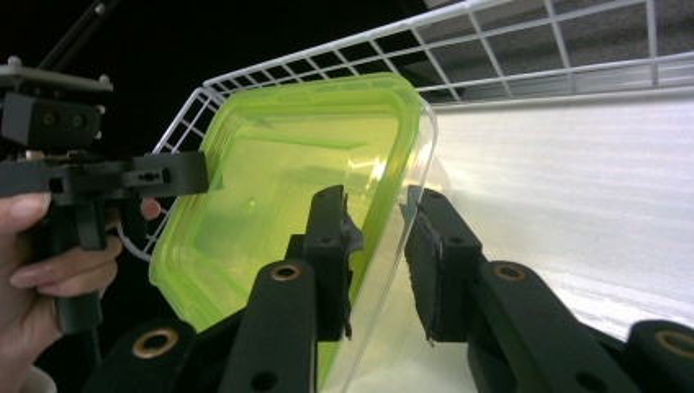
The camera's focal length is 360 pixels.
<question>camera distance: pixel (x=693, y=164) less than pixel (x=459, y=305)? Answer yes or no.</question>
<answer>no</answer>
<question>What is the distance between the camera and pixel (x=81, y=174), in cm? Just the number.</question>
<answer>18.5</answer>
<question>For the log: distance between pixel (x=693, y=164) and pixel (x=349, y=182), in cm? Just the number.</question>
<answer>11.3</answer>
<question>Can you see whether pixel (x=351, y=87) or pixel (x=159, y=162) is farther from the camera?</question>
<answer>pixel (x=159, y=162)</answer>
